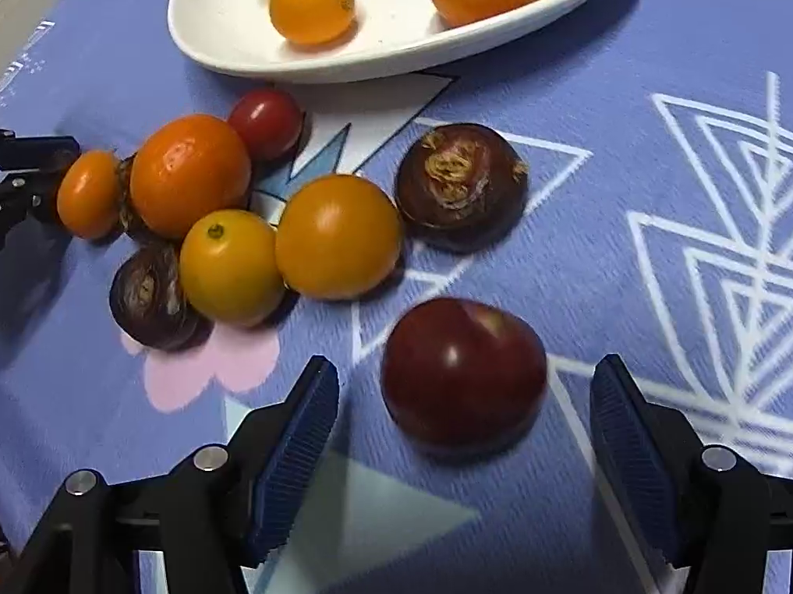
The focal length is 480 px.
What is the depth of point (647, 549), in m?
0.103
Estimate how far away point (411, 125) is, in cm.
17.4
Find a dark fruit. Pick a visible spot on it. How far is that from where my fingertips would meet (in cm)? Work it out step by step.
Where the fingertips would meet: pixel (471, 373), depth ~ 12.9 cm
Dark fruit: pixel (462, 365), depth ~ 10.1 cm
Forward = object depth - fingertip depth = 10.1 - 12.9 = -2.8 cm
Right of the fingertips ~ -0.2 cm
Down from the fingertips ~ -1.0 cm
Distance = sqrt(forward**2 + right**2 + down**2) = sqrt((-2.8)**2 + (-0.2)**2 + (-1.0)**2) = 3.0 cm
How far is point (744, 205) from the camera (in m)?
0.140
